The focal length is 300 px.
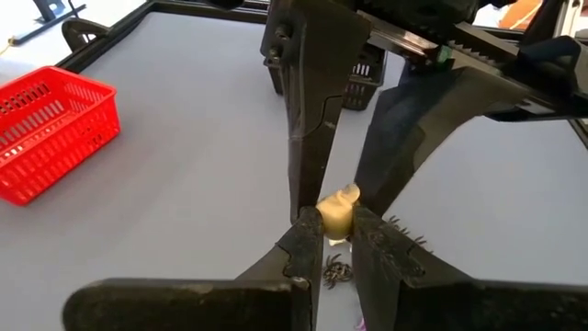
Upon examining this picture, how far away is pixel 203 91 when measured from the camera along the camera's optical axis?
0.422 m

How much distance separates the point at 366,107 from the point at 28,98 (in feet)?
1.330

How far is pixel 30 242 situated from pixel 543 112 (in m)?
0.382

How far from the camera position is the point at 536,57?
114 mm

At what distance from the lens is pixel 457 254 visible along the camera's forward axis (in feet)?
0.892

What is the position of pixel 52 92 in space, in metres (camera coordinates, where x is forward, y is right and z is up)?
(0.358, -0.297, 0.092)

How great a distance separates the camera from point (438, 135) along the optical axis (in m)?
0.112

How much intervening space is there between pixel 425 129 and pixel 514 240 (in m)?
0.251

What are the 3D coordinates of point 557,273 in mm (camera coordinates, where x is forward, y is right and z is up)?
(264, 233, -94)

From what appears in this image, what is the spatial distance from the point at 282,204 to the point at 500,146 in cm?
28.6

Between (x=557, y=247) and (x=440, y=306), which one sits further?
(x=557, y=247)

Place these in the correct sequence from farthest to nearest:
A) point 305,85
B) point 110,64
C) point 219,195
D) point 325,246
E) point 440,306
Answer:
point 110,64, point 219,195, point 325,246, point 305,85, point 440,306

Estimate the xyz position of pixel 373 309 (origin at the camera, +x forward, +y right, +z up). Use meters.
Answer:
(0.071, 0.019, -0.034)

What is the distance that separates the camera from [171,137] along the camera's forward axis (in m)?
0.359

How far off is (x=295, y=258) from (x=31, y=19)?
329.8cm

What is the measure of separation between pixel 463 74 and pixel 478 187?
0.273 m

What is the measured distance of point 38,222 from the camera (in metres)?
0.276

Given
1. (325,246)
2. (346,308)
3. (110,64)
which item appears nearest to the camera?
(346,308)

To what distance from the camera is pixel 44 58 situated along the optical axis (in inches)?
79.45

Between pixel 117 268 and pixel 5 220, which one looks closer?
pixel 117 268

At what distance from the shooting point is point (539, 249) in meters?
0.279

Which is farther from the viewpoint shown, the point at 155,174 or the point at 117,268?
the point at 155,174

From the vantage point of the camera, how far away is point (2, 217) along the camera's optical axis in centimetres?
27.8
